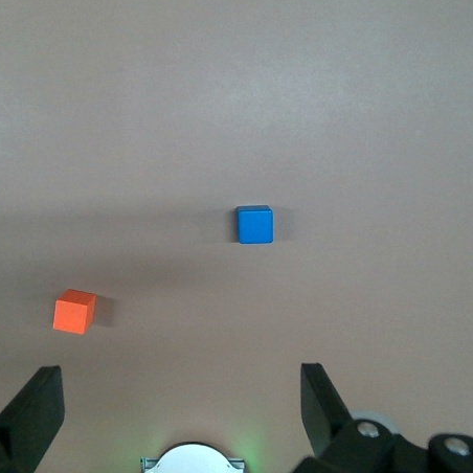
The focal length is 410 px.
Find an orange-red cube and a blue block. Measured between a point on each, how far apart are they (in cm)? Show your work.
Orange-red cube: pixel (74, 308), depth ~ 62.4 cm
Blue block: pixel (255, 219), depth ~ 59.0 cm
Difference across the image ~ 30.7 cm
Depth difference = 62.4 - 59.0 = 3.4 cm
Distance = sqrt(difference across the image**2 + depth difference**2) = sqrt(30.7**2 + 3.4**2) = 30.9 cm
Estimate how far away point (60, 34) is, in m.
0.59
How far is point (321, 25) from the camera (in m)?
0.58
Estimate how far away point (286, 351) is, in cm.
68.3
